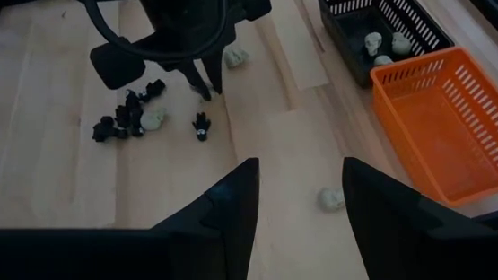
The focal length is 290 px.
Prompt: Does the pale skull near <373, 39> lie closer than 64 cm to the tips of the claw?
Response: Yes

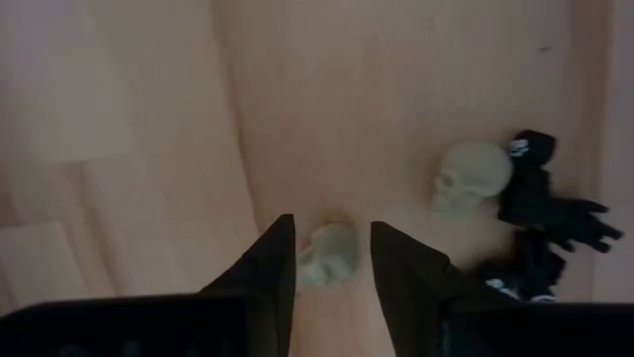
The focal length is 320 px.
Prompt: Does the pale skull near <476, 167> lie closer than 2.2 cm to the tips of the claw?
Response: No

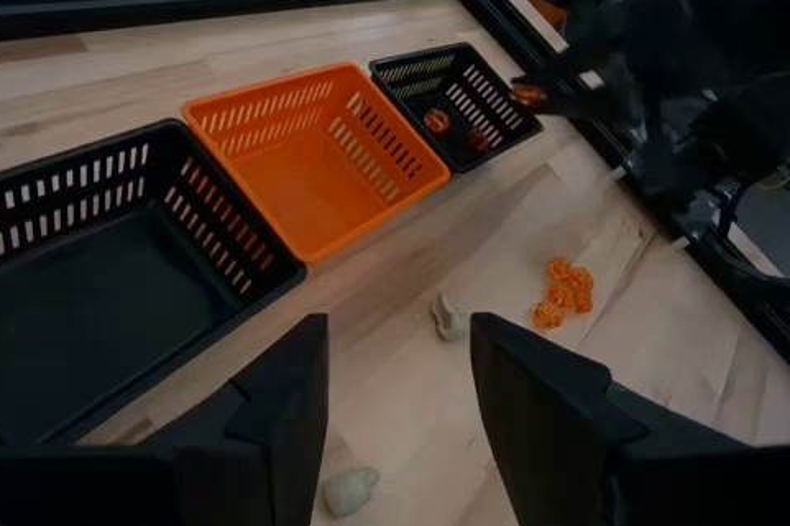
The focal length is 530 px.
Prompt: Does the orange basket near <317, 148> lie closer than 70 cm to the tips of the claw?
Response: Yes

